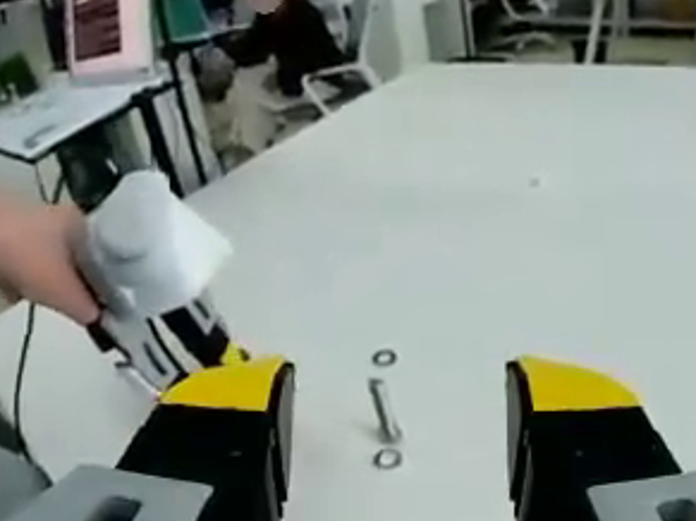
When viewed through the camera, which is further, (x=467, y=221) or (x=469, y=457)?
(x=467, y=221)

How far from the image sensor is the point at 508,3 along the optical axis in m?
3.87

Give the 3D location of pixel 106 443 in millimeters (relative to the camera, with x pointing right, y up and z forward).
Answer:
(-199, -163, 370)

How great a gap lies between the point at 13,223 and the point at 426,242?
0.41 m

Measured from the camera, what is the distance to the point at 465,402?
35.4 cm

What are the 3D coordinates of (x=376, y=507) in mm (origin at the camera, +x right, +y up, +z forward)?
(15, -161, 296)

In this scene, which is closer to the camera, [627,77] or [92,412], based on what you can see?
[92,412]

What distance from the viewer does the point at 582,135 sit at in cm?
69.0

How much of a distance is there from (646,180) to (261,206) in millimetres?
512

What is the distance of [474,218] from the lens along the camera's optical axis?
0.56 m

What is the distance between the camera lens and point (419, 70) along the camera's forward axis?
48.67 inches

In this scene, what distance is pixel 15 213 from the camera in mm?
262

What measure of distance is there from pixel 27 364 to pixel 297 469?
339mm

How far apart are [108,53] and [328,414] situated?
2.463 ft

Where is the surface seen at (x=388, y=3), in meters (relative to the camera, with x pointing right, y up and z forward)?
(0.281, 1.822, 3.268)

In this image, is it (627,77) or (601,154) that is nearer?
(601,154)

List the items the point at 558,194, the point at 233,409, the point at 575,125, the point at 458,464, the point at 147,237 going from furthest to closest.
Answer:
the point at 575,125 > the point at 558,194 > the point at 458,464 > the point at 147,237 > the point at 233,409

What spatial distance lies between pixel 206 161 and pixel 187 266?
2.30 meters

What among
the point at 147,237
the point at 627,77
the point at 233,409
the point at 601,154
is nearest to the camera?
the point at 233,409

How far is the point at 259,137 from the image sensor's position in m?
2.56

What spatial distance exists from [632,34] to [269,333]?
184.11 inches

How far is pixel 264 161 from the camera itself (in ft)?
2.80

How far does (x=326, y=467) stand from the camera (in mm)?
330
